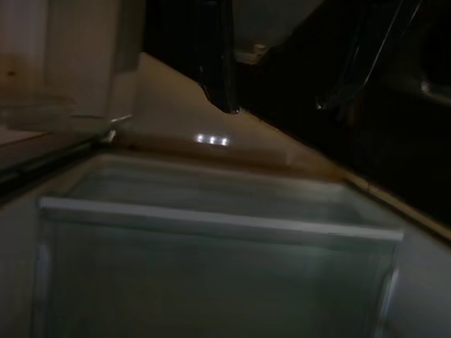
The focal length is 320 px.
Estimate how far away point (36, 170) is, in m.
0.371
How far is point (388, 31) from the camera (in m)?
0.071
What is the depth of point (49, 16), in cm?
26.8
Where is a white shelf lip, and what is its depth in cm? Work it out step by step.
Position in the image: (53, 203)
Edge pixels: (40, 201), (402, 235)
Size in the image = √((402 - 40)² + (235 - 201)²) = 364 px
Physical size ≈ 41.7 cm
Depth = focal length × physical size / size in the image = 320 × 41.7 / 364 = 36.7 cm
